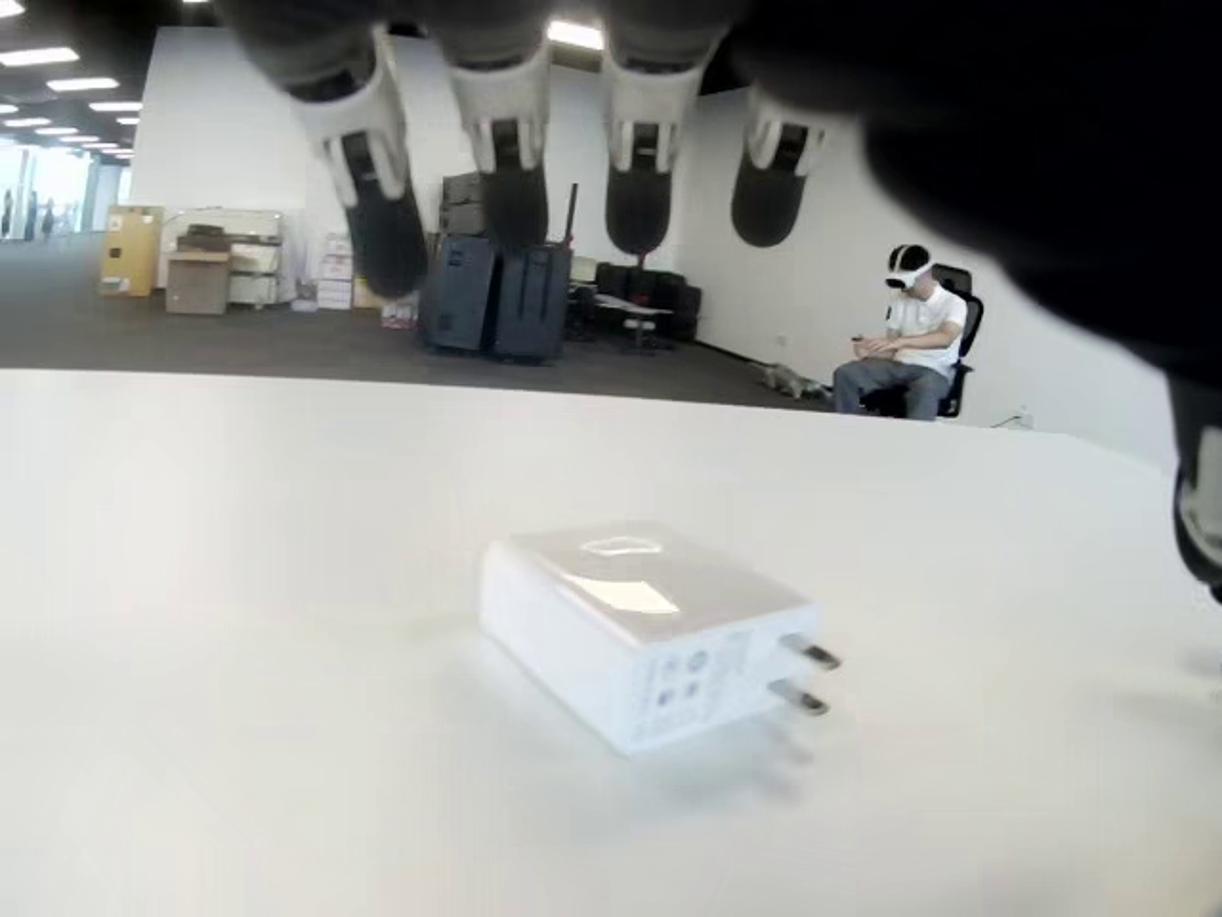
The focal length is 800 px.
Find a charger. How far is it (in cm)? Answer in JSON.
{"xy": [640, 637], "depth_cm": 16.0}
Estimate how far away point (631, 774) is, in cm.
15.8
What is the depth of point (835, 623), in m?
0.25
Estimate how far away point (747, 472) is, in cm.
42.2
